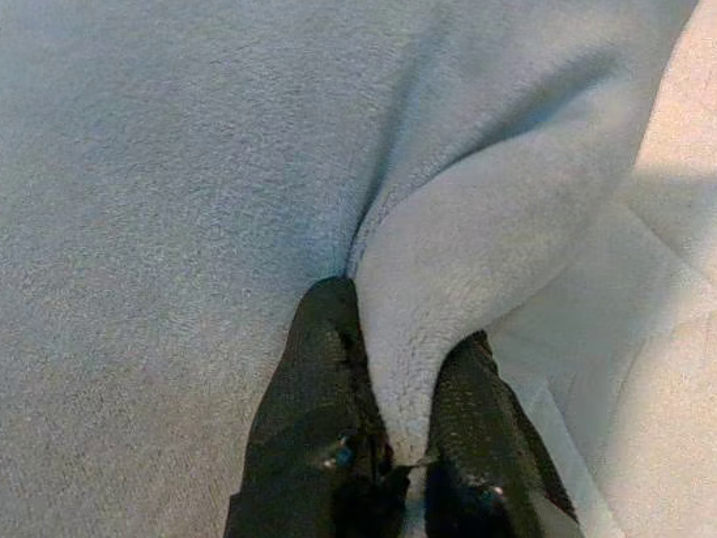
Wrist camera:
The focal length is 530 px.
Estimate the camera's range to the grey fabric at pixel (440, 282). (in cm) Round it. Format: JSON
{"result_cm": 7}

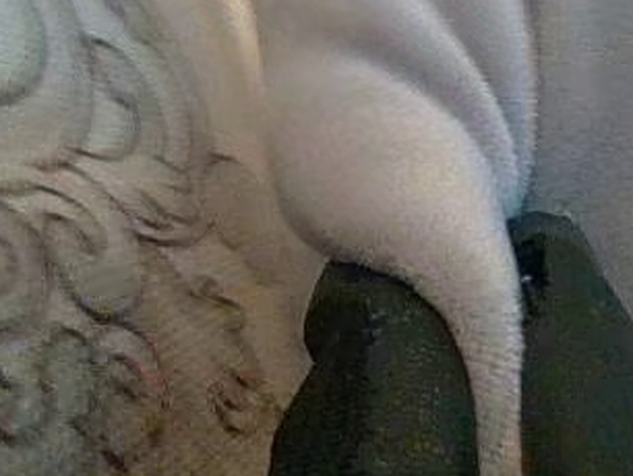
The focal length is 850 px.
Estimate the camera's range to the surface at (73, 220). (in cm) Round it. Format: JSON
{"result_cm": 10}

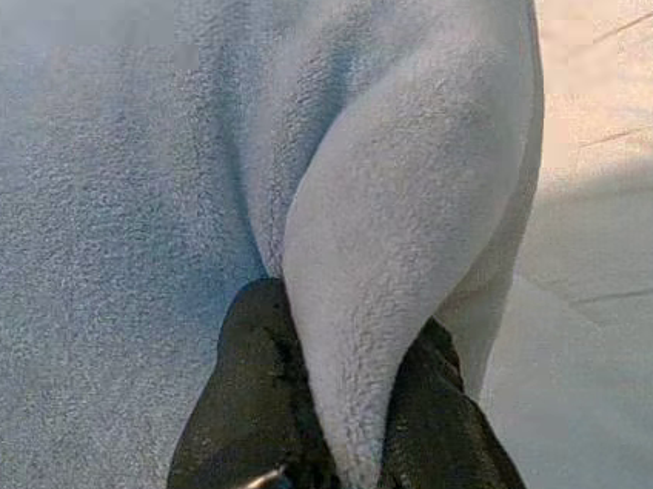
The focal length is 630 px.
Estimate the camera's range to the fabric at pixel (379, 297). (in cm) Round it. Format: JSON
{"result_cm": 7}

